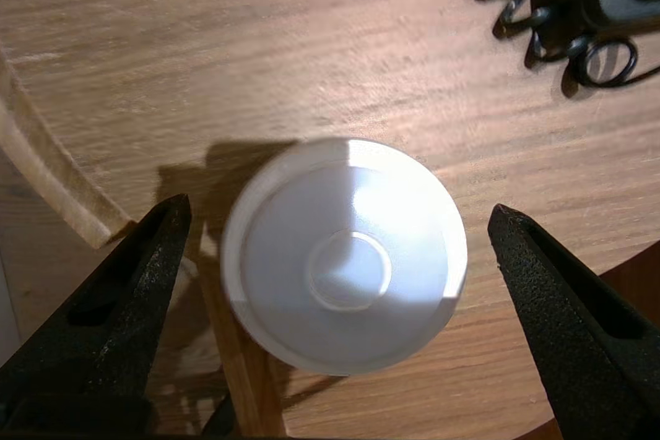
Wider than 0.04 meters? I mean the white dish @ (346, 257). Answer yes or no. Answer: yes
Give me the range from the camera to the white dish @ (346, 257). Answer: about 0.122 meters
